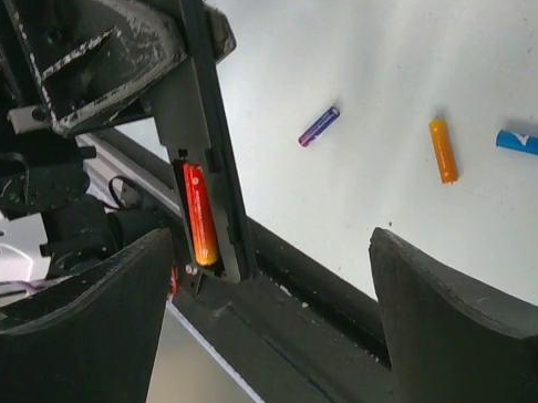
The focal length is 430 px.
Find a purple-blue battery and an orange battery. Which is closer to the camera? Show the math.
Purple-blue battery: pixel (324, 121), depth ≈ 35.7 cm
Orange battery: pixel (437, 126), depth ≈ 29.2 cm
Depths: 29.2 < 35.7
Answer: orange battery
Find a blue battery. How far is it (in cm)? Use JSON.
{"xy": [508, 140], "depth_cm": 26.1}
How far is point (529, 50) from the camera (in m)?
0.258
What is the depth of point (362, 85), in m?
0.340
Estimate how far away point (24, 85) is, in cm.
18.9
